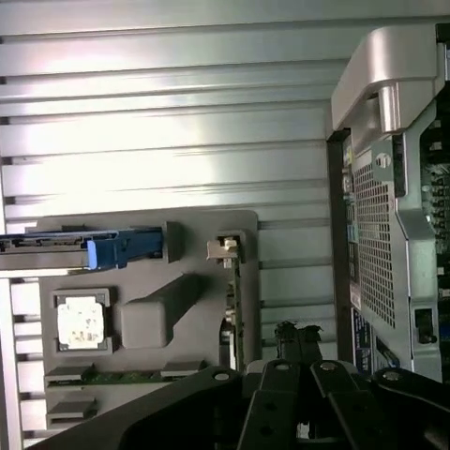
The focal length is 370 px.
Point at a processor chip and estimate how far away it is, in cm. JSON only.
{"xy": [81, 318], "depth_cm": 34.8}
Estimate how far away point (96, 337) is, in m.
0.349
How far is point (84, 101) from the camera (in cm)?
36.3
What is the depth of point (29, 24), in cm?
36.2
